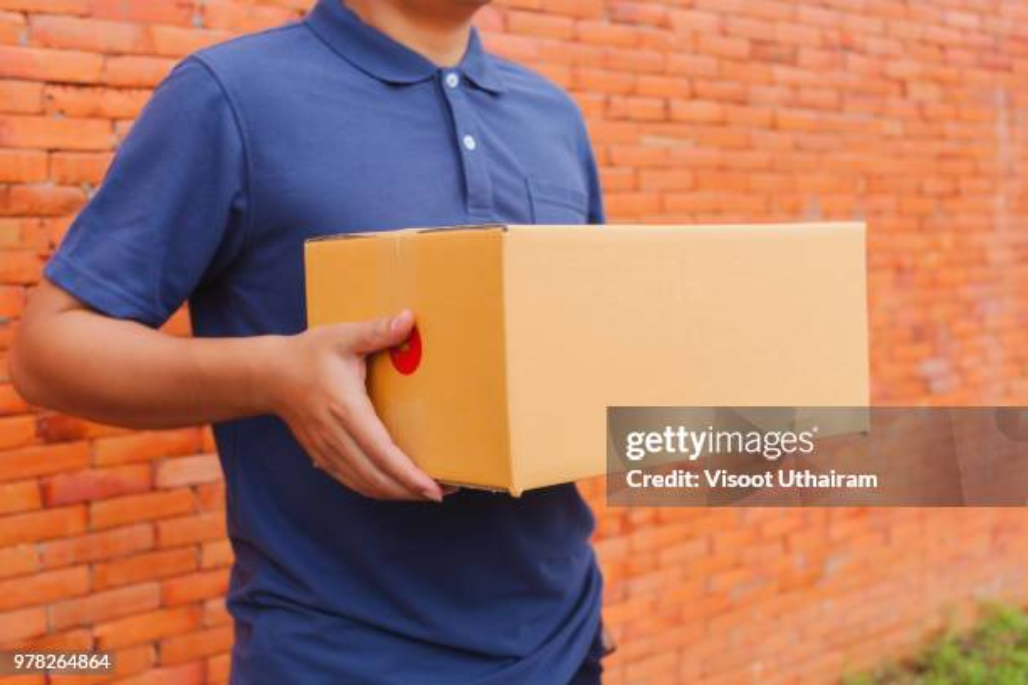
Prompt: Report the depth value at the cardboard box at pixel x=593, y=334. Give it in centimetres. Format: JSON
Response: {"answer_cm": 150}

Prompt: Can you tell how far the point at x=316, y=47 is from the camera in centimetres? Format: JSON
Response: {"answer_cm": 173}

Prompt: What is the distance between the camera and the point at x=289, y=143 in centimetres? Format: JSON
Response: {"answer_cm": 163}

Prompt: Is the point at x=669, y=261 nearer than 60 cm to the camera or not? Format: JSON
Response: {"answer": false}

